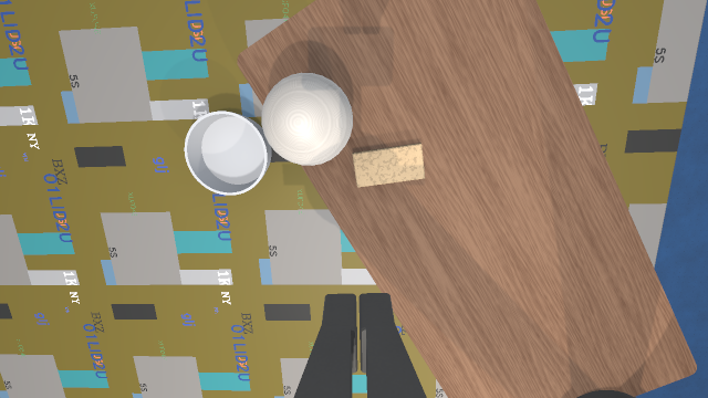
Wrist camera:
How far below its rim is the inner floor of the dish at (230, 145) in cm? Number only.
2
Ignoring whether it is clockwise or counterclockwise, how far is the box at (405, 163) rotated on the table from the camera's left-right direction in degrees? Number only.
9
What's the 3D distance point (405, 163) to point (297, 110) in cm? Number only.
10
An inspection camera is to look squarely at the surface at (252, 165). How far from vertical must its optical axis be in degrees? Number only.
0
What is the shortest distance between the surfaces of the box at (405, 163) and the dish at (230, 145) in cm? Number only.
7
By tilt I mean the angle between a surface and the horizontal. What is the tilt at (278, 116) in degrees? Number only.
27
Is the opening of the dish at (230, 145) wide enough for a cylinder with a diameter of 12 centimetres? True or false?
false
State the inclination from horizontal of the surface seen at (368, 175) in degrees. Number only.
0
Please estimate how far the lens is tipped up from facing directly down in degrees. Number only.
15
